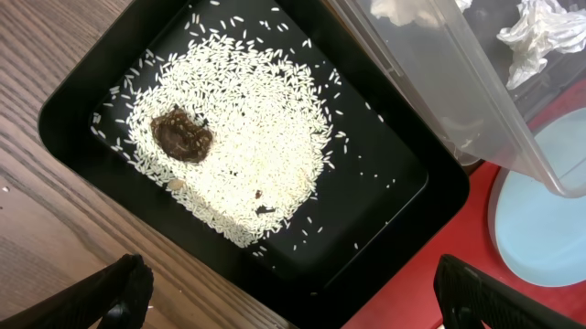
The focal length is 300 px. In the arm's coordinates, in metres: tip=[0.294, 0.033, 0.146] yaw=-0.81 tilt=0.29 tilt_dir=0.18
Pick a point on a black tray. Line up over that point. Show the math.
Black tray: at (326, 277)
Spot straight below the gripper: (262, 167)
Gap right in the image ≈ 0.061 m
Gap up in the image ≈ -0.110 m
Image right, in the arm's axes = (cos(yaw), sin(yaw)) = (cos(-0.81), sin(-0.81)) = (0.689, -0.724)
Image up, in the arm's axes = (-sin(yaw), cos(yaw)) = (0.724, 0.689)
Move = gap right · image right + gap up · image up = 0.061 · (0.689, -0.724) + (-0.110) · (0.724, 0.689) = (-0.038, -0.120) m
New position = tip + move = (0.294, 0.033) + (-0.038, -0.120) = (0.256, -0.087) m
Length of the move = √((-0.038)² + (-0.120)²) = 0.126 m
Lined up already (within 0.02 m)? 0.126 ≥ 0.02, so no
